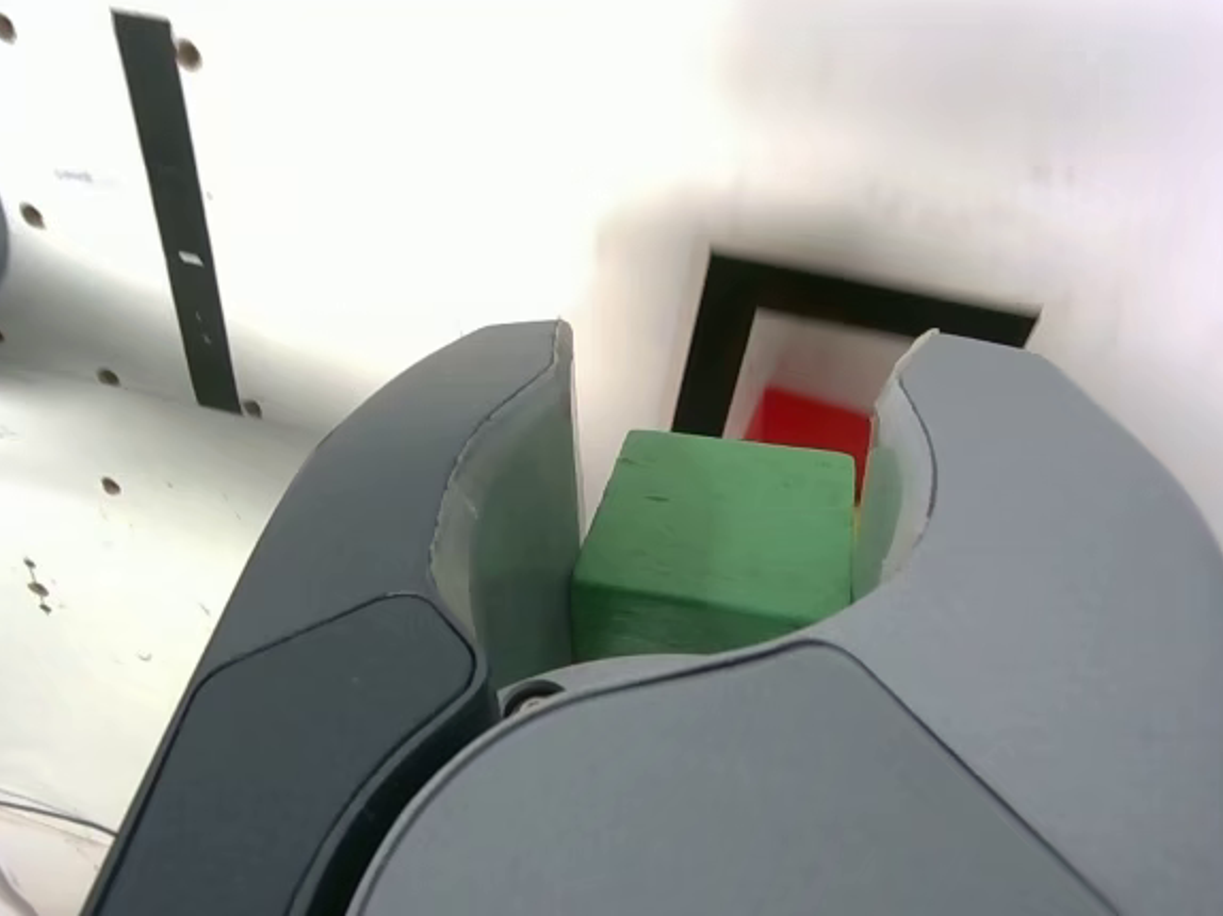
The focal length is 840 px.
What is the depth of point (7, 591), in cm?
45.6
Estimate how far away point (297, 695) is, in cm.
6.8
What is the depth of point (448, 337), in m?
0.292
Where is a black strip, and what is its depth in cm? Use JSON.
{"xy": [141, 37], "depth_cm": 25.2}
